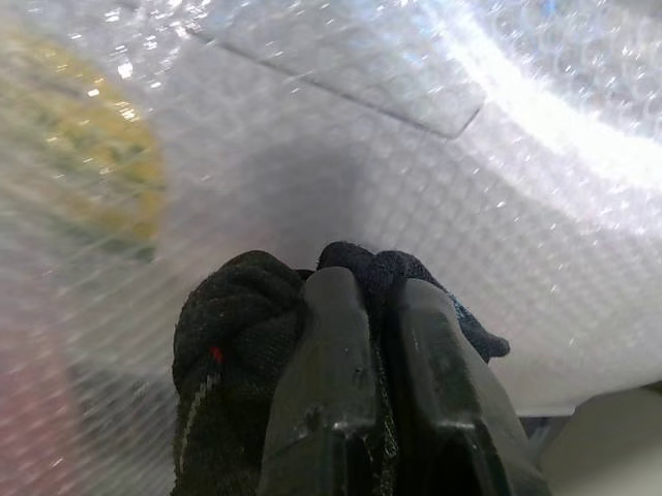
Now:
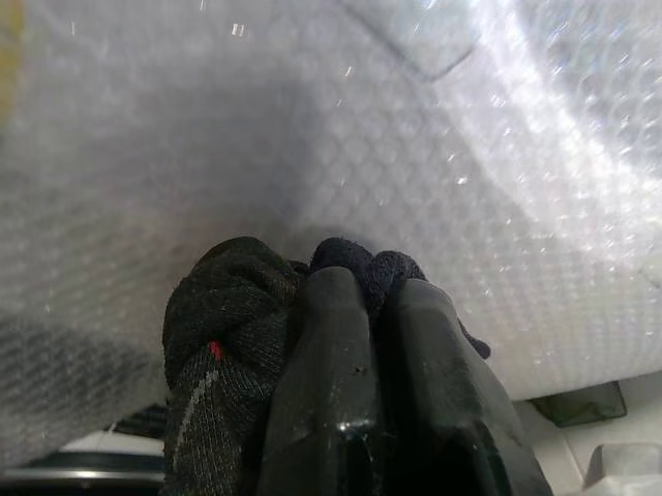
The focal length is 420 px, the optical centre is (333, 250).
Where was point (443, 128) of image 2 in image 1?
[473, 169]
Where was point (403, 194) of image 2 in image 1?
[454, 225]
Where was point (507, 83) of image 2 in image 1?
[517, 122]
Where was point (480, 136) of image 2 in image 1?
[506, 167]
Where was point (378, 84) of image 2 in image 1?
[412, 152]
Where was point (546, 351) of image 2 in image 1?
[636, 333]
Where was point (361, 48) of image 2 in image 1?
[394, 132]
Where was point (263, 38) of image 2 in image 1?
[322, 146]
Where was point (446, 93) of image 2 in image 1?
[468, 144]
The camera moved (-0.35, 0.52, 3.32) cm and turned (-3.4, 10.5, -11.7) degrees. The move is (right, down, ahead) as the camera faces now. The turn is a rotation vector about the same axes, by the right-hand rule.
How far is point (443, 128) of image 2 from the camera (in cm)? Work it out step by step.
Match in image 1: (473, 169)
Lens distortion: small
Without the rotation = (473, 169) rotated by (3.4, -10.5, 11.7) degrees = (408, 169)
Shift in y = 169 − 128 = 41 px
Pixels from centre = 169 − 250 = -81 px
Depth = (focal length × move down − pixels from centre × move ahead) ÷ shift = (420 × 0.52 − (-81) × 3.32) ÷ 41 = (218.4 − (-268.92)) ÷ 41 = 487.32 ÷ 41 = 11.9 cm
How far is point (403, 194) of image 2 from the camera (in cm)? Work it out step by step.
Match in image 1: (454, 225)
Lens distortion: small
Without the rotation = (454, 225) rotated by (3.4, -10.5, 11.7) degrees = (380, 218)
Shift in y = 218 − 194 = 24 px
Pixels from centre = 218 − 250 = -32 px
Depth = (focal length × move down − pixels from centre × move ahead) ÷ shift = (420 × 0.52 − (-32) × 3.32) ÷ 24 = (218.4 − (-106.24)) ÷ 24 = 324.64 ÷ 24 = 13.5 cm
